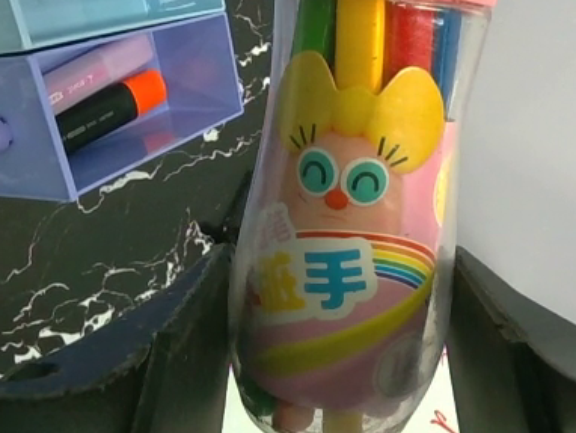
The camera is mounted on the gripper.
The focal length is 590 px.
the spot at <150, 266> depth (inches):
18.3
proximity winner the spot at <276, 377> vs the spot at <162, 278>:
spot at <276, 377>
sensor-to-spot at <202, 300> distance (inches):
4.4
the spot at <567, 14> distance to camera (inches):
19.7
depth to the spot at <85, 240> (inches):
16.3
